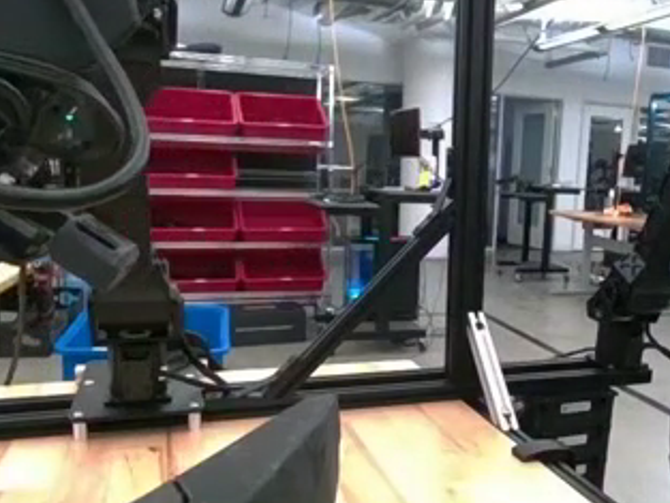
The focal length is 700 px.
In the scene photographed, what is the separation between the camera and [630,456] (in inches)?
103.45

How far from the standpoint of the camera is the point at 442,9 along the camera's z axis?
4.930 m

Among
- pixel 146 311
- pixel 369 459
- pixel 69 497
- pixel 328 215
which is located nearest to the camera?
pixel 69 497

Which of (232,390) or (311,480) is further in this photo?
(232,390)

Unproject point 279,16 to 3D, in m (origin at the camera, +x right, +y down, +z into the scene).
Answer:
(-0.343, -1.543, 4.834)

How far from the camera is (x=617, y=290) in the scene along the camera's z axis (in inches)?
33.67

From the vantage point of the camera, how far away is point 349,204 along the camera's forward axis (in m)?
3.570

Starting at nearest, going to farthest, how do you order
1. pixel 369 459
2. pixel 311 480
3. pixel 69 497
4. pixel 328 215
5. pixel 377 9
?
pixel 311 480
pixel 69 497
pixel 369 459
pixel 328 215
pixel 377 9

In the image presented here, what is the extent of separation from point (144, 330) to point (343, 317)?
20.7 centimetres

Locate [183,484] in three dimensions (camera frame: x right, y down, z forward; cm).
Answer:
(-1.6, 2.5, 7.6)

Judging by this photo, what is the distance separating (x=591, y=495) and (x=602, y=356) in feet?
1.214

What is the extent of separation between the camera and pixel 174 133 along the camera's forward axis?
12.303 feet

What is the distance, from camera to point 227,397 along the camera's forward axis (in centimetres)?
77.1

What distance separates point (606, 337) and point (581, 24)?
15.414ft

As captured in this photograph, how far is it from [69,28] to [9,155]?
0.212 feet

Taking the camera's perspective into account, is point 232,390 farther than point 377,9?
No

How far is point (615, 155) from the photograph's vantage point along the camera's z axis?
495.3 cm

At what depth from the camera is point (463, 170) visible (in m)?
0.777

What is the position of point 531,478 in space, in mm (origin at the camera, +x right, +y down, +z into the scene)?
(175, 202, 588)

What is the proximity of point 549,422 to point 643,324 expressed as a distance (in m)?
0.187

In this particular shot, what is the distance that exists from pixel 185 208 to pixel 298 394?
10.216 feet

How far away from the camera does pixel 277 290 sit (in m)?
3.704

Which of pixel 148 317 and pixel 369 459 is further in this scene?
pixel 148 317
